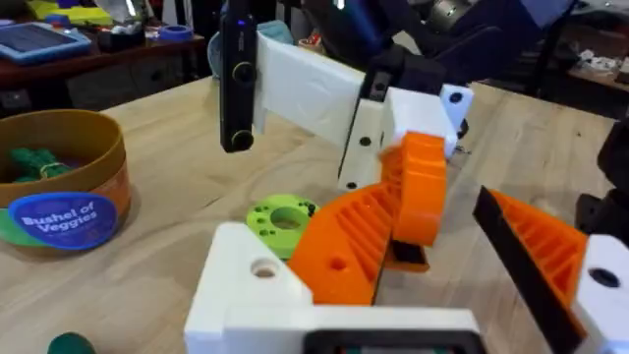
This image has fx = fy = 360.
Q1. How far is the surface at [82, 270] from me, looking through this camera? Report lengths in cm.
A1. around 34.0 centimeters

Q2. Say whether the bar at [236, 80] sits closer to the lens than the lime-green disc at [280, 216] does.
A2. yes

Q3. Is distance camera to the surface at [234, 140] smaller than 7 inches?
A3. no

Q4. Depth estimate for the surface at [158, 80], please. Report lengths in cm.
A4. around 239.9 centimeters

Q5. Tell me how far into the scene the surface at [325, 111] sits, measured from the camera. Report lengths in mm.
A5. around 271 millimeters

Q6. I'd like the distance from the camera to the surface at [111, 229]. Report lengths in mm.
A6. around 367 millimeters

